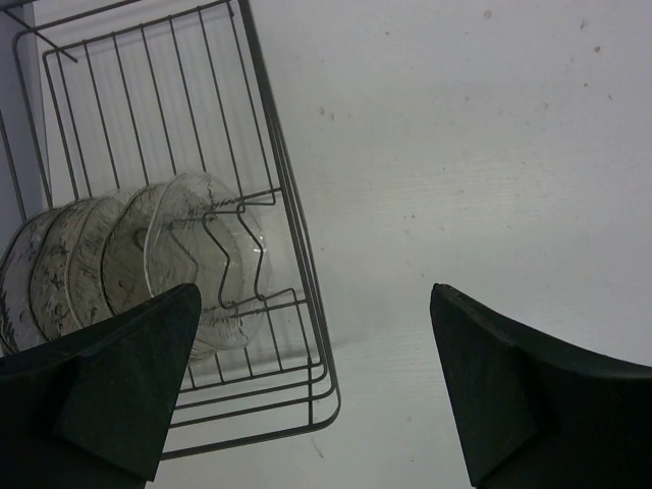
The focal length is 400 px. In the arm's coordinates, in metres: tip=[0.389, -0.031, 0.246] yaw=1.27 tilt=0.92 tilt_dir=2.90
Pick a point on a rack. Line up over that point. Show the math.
Rack: pixel (292, 234)
Spot straight below the gripper: (343, 273)
Offset right in the picture ≈ -0.050 m
Offset up in the picture ≈ 0.039 m
Picture right, in the arm's axes = (cos(yaw), sin(yaw)) = (cos(1.27), sin(1.27)) = (0.296, 0.955)
Picture up, in the arm's axes = (-sin(yaw), cos(yaw)) = (-0.955, 0.296)
Move = offset right × picture right + offset up × picture up = -0.050 × (0.296, 0.955) + 0.039 × (-0.955, 0.296) = (-0.052, -0.036) m
Goal = tip + move = (0.389, -0.031) + (-0.052, -0.036) = (0.337, -0.067) m
Length of the move = √((-0.052)² + (-0.036)²) = 0.063 m
Lined up to begin with (within 0.02 m)? 0.063 ≥ 0.02, so no
